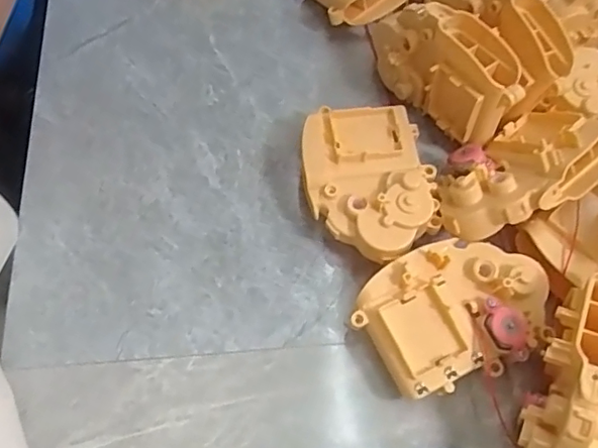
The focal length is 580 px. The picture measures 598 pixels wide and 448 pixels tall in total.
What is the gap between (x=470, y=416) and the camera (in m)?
0.311

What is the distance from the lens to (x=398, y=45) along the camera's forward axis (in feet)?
1.173

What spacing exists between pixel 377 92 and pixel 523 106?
0.315ft

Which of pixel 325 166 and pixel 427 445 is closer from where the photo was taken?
pixel 427 445

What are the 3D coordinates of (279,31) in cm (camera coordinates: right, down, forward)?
(-1.4, -13.9, 42.1)

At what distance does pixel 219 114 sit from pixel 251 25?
82mm

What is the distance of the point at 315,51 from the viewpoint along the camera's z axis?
16.35 inches

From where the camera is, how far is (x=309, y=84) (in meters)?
0.402

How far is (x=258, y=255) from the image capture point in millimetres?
346

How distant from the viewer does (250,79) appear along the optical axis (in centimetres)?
40.0

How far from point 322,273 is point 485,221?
0.097m

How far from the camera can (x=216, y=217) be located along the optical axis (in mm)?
357

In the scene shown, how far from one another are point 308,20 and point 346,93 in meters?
0.072

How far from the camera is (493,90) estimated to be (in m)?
0.317

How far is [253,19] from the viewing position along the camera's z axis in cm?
42.7

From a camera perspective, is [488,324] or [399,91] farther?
[399,91]

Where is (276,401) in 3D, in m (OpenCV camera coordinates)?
(-0.012, 0.096, 0.314)

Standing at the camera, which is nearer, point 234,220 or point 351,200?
point 351,200

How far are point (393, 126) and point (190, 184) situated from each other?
131 mm

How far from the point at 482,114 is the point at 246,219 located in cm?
15.2

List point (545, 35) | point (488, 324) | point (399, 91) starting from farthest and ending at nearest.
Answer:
point (399, 91) → point (545, 35) → point (488, 324)

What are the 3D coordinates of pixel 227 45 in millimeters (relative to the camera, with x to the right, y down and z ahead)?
(-51, -128, 416)

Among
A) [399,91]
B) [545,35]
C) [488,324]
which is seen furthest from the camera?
[399,91]
